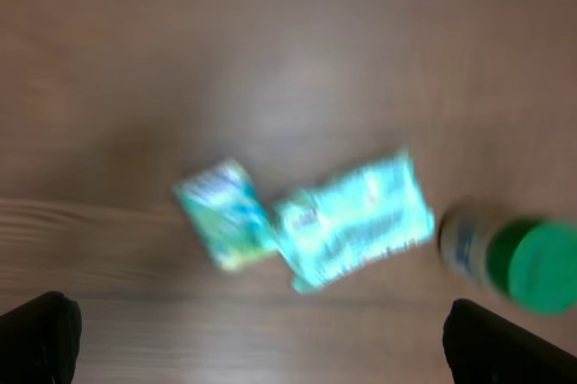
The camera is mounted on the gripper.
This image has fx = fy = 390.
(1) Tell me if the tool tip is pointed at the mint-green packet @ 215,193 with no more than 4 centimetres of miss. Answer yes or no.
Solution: No
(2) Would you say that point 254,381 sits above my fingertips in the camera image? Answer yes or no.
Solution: No
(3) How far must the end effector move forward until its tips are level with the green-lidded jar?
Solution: Roughly 14 centimetres
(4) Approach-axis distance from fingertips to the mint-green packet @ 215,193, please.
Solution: Roughly 18 centimetres
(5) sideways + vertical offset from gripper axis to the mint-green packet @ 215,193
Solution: 3 centimetres to the left, then 6 centimetres down
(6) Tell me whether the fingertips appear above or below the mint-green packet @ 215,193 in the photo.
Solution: Below
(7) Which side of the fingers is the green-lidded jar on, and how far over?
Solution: 18 centimetres to the right
